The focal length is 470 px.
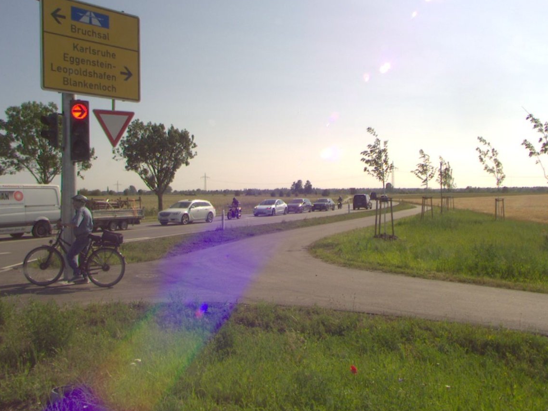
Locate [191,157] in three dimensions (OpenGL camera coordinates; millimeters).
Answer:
(-9388, 5236, -53174)

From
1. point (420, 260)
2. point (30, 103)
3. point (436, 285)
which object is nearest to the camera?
point (436, 285)

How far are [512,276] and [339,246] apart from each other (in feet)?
22.2

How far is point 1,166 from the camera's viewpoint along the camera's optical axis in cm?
3616

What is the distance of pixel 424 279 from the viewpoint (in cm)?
1079

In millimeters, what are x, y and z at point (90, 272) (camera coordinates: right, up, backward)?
(-3436, -1212, -8716)

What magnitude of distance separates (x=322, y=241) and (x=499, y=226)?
633 inches

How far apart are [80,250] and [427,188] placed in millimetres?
28397

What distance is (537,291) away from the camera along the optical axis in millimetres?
9763

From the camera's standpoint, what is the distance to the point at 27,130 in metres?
35.6

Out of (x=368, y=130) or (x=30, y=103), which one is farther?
(x=30, y=103)

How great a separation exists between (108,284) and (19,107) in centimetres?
3501

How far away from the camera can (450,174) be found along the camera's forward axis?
2221 inches

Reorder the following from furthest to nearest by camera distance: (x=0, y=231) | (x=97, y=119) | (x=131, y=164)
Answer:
(x=131, y=164), (x=0, y=231), (x=97, y=119)

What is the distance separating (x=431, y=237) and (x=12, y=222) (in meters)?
17.9

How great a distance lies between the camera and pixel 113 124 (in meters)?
9.59

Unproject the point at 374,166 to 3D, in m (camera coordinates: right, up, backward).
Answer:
(4.51, 1.67, -21.30)

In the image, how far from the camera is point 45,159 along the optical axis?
37.2 m

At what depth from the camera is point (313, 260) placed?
1393 centimetres

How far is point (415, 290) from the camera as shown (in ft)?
31.0

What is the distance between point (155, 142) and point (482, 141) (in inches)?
1198

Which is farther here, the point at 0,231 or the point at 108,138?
the point at 0,231

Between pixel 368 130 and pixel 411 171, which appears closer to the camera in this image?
pixel 368 130
